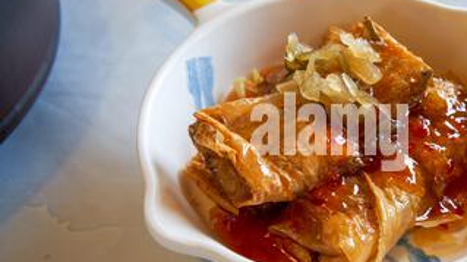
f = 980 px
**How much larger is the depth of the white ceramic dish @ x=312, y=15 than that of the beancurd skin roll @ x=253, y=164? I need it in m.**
0.071 metres

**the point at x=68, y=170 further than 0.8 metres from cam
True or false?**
false

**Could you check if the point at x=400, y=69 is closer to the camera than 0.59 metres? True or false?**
true

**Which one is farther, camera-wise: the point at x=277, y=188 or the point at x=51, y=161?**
the point at x=51, y=161

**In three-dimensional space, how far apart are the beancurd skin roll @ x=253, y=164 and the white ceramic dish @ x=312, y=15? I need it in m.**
0.098 metres

